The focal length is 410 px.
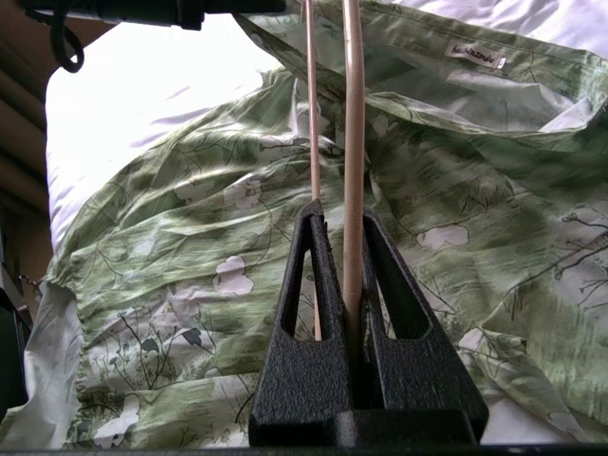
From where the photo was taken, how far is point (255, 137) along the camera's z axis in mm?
452

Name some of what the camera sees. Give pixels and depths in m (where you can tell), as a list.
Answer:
- shirt (469,209): 0.352 m
- hanger (353,127)

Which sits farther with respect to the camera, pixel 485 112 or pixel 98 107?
pixel 98 107

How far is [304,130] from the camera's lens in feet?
1.47

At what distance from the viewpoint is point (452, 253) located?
1.115 feet

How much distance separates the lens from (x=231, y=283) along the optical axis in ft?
1.31

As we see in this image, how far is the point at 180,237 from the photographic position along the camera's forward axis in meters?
0.44

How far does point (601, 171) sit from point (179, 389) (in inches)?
15.22

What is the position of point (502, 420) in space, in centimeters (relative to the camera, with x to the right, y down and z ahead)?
(13.4, 12.9, 27.2)

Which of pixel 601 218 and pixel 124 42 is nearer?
pixel 601 218

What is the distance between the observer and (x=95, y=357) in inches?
15.90

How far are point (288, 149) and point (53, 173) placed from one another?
410mm

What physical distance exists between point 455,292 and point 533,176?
4.52 inches

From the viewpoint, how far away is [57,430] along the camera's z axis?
0.40 meters

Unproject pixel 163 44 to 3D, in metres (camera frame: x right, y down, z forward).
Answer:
(-0.230, -0.301, 0.668)

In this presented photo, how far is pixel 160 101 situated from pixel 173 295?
331mm

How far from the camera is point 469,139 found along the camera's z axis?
341 millimetres
